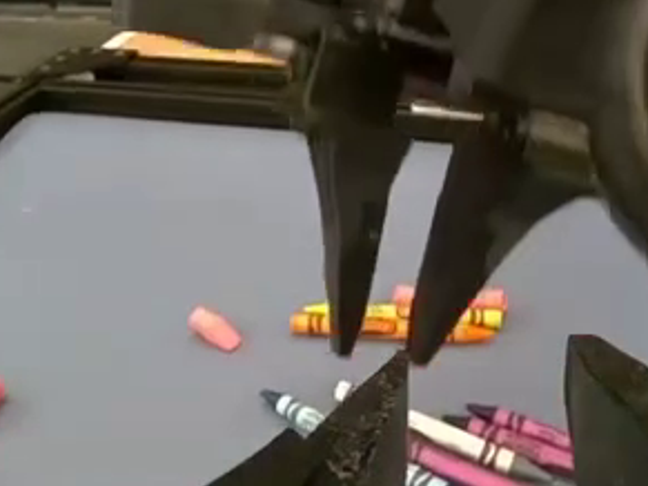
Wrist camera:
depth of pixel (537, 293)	14 inches
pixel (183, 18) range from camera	6 inches
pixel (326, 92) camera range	7 inches
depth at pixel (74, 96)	22 inches
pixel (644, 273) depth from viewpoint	14 inches
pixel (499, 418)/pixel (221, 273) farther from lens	pixel (221, 273)
